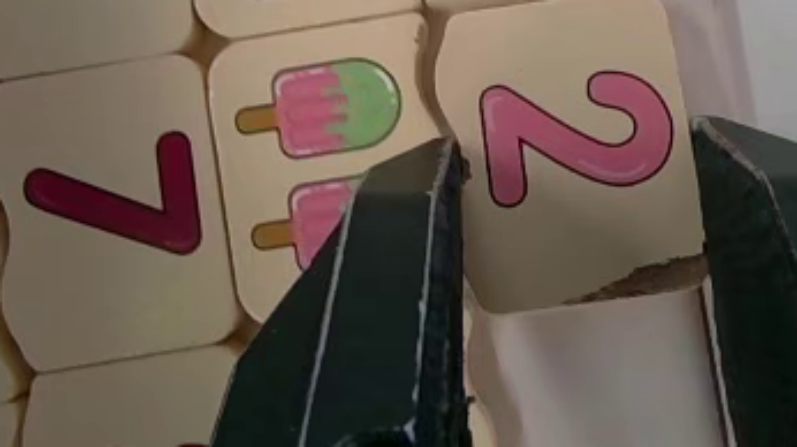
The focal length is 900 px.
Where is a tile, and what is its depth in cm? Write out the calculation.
Location: (100, 155)
Edges: (82, 72), (129, 356)
Size in the image = √((129 - 82)² + (356 - 72)²) = 288 px
Real size ≈ 3.5 cm
Depth = focal length × real size / size in the image = 900 × 3.5 / 288 = 10.9 cm
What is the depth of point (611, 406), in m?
0.109
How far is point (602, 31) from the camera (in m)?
0.108
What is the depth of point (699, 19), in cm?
11.0
